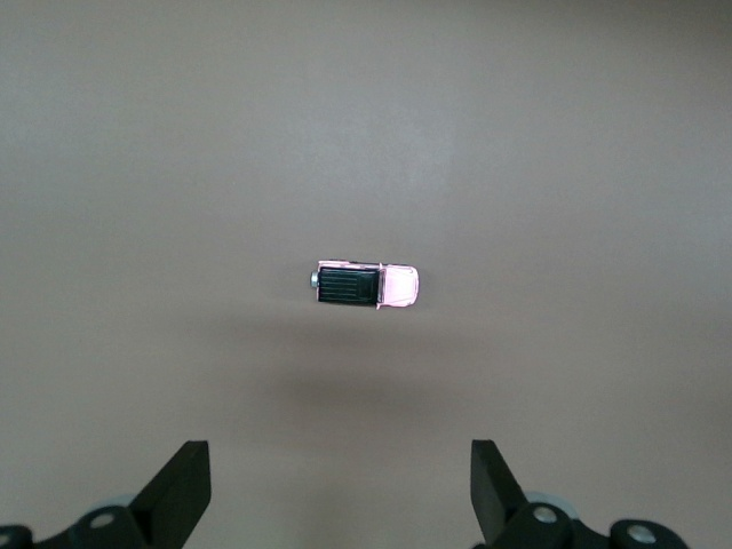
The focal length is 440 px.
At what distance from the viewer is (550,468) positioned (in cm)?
60.2

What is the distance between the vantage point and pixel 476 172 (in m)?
0.551

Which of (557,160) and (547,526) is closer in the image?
(547,526)

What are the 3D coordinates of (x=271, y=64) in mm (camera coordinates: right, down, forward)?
(-118, -260, 533)

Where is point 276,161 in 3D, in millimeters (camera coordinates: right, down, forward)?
(-116, -146, 548)

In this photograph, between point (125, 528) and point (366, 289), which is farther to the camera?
point (366, 289)

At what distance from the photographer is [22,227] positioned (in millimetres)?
557

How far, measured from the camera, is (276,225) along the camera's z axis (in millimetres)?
559

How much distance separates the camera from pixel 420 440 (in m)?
0.596

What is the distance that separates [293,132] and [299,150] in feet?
0.075

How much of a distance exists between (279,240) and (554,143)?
36.3cm

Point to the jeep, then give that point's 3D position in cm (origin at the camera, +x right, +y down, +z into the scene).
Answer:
(366, 285), at (-0.4, 0.7, 53.3)

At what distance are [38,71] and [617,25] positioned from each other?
70.0 centimetres

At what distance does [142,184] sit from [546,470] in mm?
650

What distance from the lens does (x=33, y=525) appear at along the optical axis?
608 mm

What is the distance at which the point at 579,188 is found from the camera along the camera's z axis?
1.816 feet

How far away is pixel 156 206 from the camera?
55.4 cm
